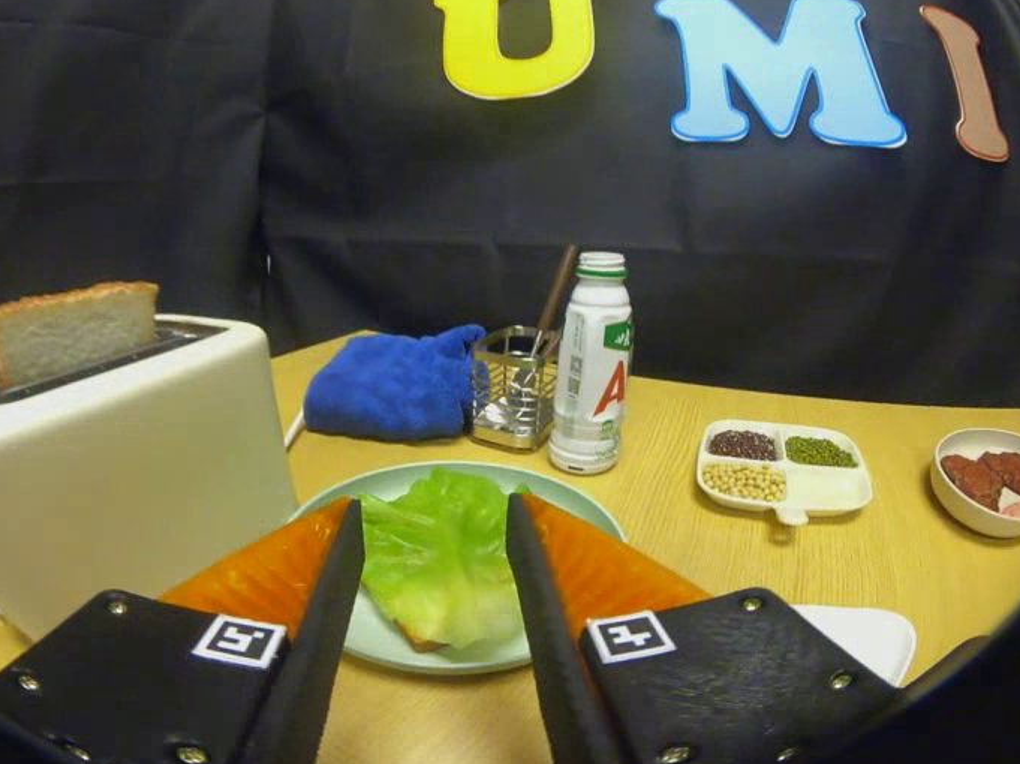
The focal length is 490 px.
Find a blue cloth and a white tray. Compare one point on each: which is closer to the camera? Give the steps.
Blue cloth: at (390, 393), depth ~ 46.9 cm
White tray: at (829, 490), depth ~ 27.2 cm
Compare the depths: 27.2 < 46.9
Closer: white tray
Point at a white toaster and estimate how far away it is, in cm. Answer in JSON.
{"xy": [90, 480], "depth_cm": 14.7}
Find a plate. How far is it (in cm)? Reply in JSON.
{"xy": [376, 644], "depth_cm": 19.0}
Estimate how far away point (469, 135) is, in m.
0.773
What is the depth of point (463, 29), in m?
0.735
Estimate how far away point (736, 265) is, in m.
0.594
